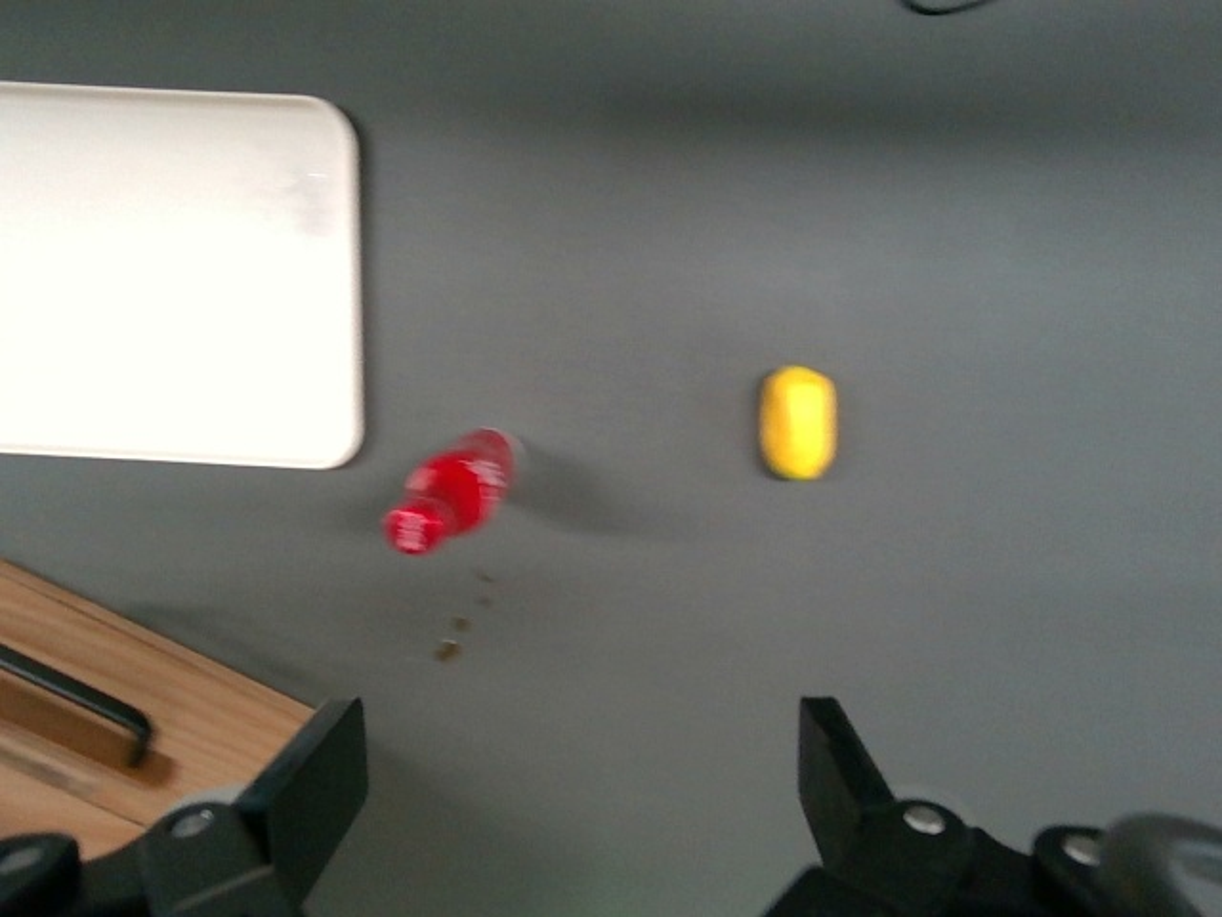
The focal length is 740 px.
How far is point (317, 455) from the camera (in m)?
0.567
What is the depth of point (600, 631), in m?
0.594
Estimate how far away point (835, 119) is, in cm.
51.7
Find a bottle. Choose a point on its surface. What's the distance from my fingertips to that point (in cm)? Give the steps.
Where the fingertips would meet: at (573, 712), depth ≈ 15.5 cm
Bottle: at (455, 491), depth ≈ 43.2 cm
Ahead = object depth - fingertip depth = 43.2 - 15.5 = 27.7 cm
Right of the fingertips ≈ -8.7 cm
Down from the fingertips ≈ -3.4 cm
Straight-line distance = √(ahead² + right² + down²) = √(27.7² + (-8.7)² + (-3.4)²) = 29.2 cm
